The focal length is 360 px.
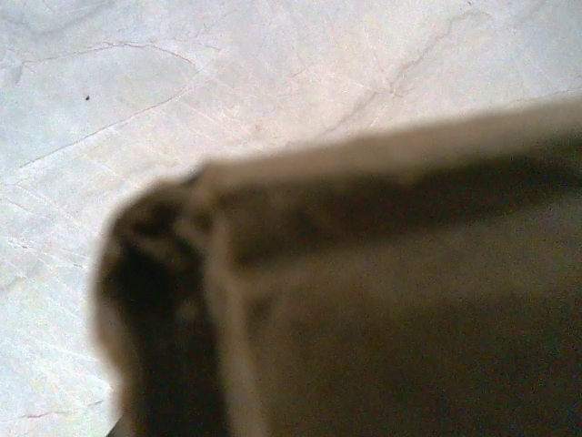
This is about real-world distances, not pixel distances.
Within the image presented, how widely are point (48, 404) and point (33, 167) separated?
0.481 feet

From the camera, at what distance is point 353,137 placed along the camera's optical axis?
0.220m

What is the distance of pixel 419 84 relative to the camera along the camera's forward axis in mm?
215

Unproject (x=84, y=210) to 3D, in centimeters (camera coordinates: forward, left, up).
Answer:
(21.1, 12.0, 0.5)

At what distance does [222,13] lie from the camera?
205mm

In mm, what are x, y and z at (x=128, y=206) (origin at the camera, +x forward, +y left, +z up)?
(213, 94, 8)

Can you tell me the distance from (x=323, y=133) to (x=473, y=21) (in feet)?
0.372

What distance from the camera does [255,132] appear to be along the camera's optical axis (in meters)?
0.213

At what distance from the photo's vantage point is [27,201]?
209 millimetres

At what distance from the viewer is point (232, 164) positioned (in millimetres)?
219

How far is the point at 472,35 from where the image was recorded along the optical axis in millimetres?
214

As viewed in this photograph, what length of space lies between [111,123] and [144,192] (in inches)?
1.73

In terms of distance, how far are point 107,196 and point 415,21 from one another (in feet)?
0.692

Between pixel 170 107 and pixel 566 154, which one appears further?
pixel 566 154

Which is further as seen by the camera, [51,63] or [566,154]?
[566,154]

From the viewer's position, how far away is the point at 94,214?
0.212 m

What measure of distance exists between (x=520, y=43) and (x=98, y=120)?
25.8 centimetres

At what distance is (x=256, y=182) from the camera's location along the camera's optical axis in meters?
0.225

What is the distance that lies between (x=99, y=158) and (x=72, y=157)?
0.052ft

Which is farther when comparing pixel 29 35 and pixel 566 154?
pixel 566 154

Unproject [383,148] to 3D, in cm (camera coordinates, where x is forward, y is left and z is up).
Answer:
(22.7, -6.2, 4.5)
